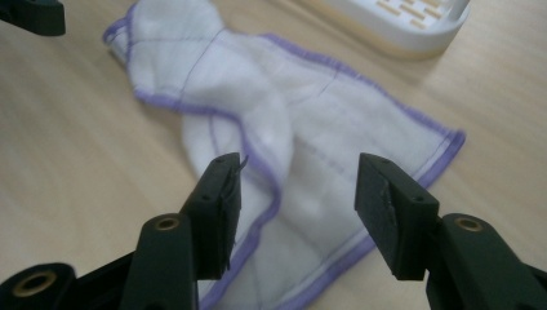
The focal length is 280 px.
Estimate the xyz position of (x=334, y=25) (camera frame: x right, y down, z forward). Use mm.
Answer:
(51, -107, 228)

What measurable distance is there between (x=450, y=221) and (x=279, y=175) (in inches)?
3.43

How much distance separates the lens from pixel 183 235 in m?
0.062

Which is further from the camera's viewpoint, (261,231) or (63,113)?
(63,113)

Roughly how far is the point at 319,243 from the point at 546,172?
0.144 metres

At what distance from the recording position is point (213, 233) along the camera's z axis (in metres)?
0.070

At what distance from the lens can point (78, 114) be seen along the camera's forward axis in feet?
0.677

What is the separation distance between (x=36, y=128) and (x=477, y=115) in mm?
311

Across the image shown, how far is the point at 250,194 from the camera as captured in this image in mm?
160

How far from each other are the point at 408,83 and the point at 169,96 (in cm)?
16.4

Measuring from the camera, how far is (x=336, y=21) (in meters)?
0.226

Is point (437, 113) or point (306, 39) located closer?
point (437, 113)

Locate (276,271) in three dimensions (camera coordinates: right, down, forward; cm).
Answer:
(0.2, 6.4, 15.5)

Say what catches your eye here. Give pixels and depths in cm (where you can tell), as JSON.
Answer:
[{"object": "rack", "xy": [413, 22], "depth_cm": 20.7}, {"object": "twisted cloth", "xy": [297, 129]}]

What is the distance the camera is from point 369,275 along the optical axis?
5.94 inches

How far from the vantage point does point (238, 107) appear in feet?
0.509

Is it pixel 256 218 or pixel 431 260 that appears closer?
pixel 431 260

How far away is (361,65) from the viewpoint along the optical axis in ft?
0.687
